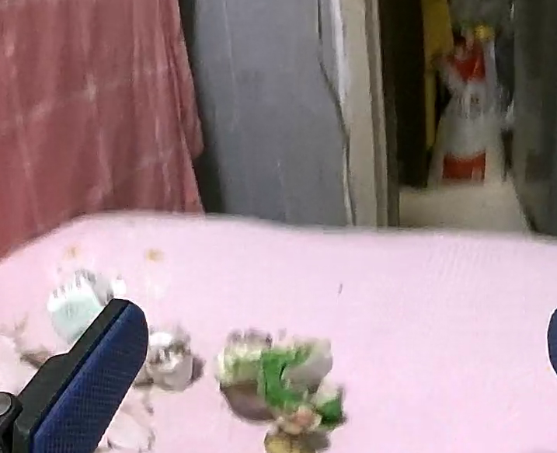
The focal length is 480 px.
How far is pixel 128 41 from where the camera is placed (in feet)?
1.676

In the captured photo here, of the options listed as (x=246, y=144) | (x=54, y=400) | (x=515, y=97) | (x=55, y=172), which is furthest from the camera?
(x=515, y=97)

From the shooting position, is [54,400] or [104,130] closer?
[54,400]

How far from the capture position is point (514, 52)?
1.283m

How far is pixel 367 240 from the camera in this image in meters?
0.325

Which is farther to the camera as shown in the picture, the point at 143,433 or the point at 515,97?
the point at 515,97

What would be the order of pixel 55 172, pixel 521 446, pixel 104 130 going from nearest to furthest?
pixel 521 446, pixel 55 172, pixel 104 130

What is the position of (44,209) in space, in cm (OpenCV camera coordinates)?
(-23.4, -1.1, 43.7)

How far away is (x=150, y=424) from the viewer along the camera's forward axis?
0.654 feet

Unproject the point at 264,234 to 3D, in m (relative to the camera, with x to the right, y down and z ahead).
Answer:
(-0.010, 0.006, 0.350)

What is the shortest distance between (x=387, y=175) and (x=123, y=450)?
634mm

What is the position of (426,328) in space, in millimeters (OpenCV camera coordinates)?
(74, 54, 234)

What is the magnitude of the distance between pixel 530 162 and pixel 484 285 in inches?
41.71

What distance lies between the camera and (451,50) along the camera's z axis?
139.1 cm

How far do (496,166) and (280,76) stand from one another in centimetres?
109.2

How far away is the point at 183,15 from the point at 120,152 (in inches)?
10.72

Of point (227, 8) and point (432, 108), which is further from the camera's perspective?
point (432, 108)

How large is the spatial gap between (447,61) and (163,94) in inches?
44.36

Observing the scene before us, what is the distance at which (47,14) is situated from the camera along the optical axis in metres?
0.395

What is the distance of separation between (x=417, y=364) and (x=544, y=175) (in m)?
0.979

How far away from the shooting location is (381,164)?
71.7cm

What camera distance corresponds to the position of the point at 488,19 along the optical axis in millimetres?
1327

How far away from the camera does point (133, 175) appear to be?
555mm
